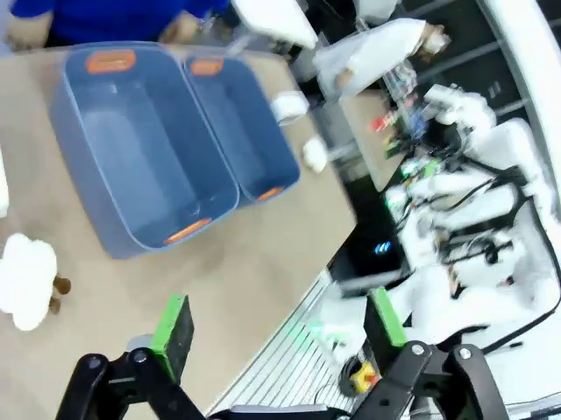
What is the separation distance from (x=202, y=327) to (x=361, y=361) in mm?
778

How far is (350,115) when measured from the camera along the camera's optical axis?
68.60 inches

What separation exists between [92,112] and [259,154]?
0.354m

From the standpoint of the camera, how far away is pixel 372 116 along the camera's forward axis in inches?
84.20

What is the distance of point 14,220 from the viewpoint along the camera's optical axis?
280mm

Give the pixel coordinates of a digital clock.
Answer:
(3, 184)

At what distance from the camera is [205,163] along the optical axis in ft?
1.590

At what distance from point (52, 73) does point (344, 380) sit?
3.669ft

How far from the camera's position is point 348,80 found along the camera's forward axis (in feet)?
7.028

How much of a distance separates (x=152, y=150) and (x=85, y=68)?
0.174 metres

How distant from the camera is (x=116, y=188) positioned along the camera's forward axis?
0.406 m

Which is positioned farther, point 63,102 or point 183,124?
point 183,124

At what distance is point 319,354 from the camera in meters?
0.913

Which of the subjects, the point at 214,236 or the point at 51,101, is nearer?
the point at 51,101

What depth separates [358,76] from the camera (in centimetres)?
211.9

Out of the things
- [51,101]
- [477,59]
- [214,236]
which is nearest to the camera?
[51,101]

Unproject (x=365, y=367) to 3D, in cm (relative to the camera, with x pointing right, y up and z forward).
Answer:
(30.0, -53.2, 99.6)

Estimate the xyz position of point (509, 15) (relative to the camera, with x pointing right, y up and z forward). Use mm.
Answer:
(2804, 2439, 2566)
